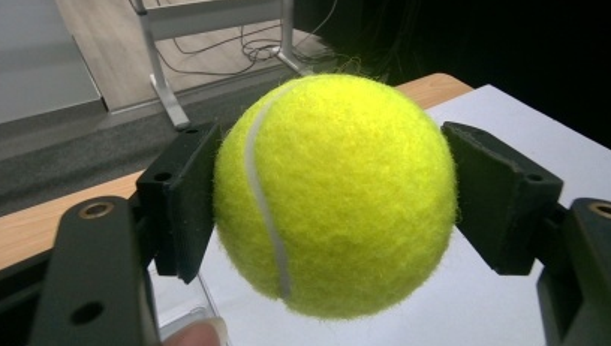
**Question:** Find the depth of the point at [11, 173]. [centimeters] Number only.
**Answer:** 130.2

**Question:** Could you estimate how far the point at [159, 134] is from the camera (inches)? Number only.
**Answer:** 60.2

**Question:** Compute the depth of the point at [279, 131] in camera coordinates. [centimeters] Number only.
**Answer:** 8.4

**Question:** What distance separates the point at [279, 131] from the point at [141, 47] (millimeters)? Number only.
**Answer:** 2499

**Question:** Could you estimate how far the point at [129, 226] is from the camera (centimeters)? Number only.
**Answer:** 7.0

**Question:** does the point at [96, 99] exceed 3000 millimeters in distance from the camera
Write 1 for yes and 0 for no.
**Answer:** 0

